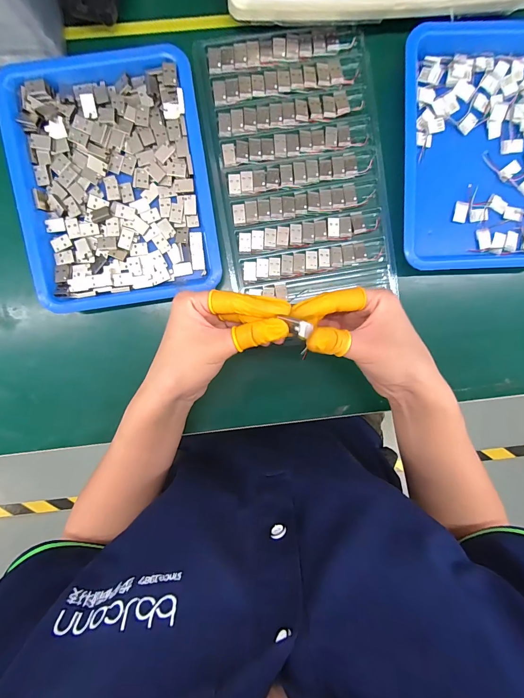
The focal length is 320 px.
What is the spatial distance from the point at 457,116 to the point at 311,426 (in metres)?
0.342

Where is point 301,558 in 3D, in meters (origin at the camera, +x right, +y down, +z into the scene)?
(0.023, 0.125, 0.189)

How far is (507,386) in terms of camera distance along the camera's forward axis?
345mm

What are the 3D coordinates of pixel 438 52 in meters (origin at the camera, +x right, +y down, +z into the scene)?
(0.168, -0.281, 0.305)

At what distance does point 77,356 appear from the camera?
333mm

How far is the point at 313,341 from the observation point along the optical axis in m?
0.226

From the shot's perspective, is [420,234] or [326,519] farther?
[420,234]

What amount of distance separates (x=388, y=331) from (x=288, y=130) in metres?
0.218

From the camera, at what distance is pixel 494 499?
308mm

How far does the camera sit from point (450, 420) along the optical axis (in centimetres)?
26.0

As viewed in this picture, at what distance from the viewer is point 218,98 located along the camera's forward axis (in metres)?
0.303

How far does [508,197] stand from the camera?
32.4 cm

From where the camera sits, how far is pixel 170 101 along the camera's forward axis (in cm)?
29.3

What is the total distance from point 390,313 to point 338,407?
0.134m

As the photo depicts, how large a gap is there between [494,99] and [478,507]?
39.2 centimetres

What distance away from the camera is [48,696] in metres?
0.157

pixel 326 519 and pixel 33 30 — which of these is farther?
pixel 33 30

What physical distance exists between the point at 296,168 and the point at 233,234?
0.088 m

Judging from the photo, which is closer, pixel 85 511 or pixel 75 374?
pixel 85 511

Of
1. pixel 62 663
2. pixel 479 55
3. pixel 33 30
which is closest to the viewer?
pixel 62 663

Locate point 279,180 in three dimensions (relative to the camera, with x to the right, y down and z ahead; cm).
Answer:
(1.7, -16.4, 31.3)

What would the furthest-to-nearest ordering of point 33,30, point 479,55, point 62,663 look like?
point 479,55, point 33,30, point 62,663

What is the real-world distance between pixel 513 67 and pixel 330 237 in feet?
0.781
